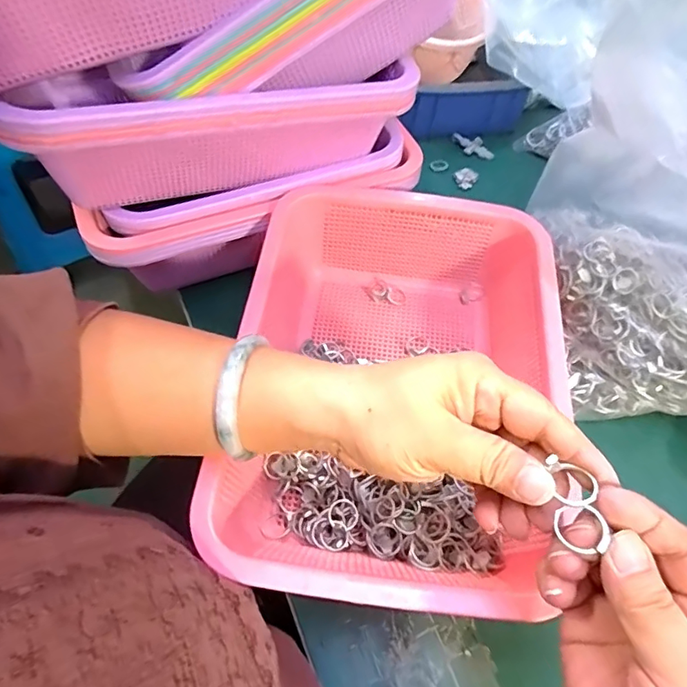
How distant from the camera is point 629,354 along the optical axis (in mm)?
365

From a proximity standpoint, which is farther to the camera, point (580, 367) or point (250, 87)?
point (580, 367)

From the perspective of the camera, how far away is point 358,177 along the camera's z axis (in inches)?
16.83

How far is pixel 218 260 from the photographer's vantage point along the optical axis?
1.442 feet

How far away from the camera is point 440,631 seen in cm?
31.7

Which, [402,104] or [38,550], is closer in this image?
[38,550]

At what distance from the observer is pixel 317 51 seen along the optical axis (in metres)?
0.33

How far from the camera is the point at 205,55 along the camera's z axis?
0.31 metres

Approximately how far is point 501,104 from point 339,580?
22.20 inches

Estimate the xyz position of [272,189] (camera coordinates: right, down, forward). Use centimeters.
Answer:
(-5.9, -12.7, 40.5)

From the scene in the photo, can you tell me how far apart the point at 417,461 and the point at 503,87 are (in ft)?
1.72

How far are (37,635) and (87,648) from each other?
1.8 cm

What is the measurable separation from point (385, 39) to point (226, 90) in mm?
127

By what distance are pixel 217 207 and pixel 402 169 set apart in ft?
0.56

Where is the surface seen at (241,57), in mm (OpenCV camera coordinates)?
(-64, -182, 312)

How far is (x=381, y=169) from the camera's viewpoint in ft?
1.43

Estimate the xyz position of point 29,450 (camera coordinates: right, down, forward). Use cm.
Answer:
(-15.6, 5.3, 24.5)

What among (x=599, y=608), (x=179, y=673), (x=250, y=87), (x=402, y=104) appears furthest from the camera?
(x=402, y=104)

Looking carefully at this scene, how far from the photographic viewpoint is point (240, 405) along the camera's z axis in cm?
23.9

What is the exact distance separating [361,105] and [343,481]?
0.28 meters

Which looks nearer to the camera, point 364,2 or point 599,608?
point 599,608

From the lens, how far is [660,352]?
36.1 cm

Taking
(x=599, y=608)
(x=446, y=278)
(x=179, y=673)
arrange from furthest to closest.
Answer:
1. (x=446, y=278)
2. (x=599, y=608)
3. (x=179, y=673)
